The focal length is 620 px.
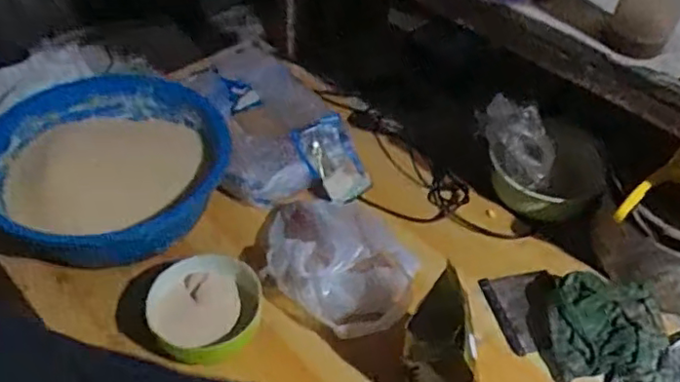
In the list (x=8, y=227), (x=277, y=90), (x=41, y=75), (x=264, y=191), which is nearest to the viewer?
(x=8, y=227)

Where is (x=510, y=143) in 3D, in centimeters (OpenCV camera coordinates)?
(23.7, -6.6, 86.1)

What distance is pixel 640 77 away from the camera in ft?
2.289

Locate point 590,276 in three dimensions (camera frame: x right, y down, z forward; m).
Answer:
(0.330, 0.112, 0.812)

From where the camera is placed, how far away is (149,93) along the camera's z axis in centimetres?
93.8

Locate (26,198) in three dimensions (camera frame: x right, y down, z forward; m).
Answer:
(-0.453, 0.011, 0.916)

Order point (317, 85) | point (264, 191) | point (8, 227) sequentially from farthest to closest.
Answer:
1. point (317, 85)
2. point (264, 191)
3. point (8, 227)

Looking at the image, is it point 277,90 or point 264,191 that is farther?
point 277,90

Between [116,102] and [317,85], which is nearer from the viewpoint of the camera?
[116,102]

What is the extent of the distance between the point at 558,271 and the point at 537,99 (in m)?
0.304

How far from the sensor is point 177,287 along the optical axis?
0.787 meters

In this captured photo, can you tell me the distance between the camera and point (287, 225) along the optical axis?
887 millimetres

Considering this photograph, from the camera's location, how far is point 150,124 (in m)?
0.956

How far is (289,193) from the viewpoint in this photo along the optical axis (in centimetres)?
92.3

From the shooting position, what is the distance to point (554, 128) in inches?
40.66

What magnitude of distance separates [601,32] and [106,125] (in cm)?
70.9

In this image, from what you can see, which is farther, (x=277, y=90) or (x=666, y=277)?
(x=277, y=90)

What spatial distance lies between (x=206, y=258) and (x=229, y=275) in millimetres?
36

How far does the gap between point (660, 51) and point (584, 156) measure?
334mm

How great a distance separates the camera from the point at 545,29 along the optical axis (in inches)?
29.72

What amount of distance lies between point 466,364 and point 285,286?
0.275 metres

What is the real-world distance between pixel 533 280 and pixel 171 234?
492 mm

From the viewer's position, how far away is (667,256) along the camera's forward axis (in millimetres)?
772
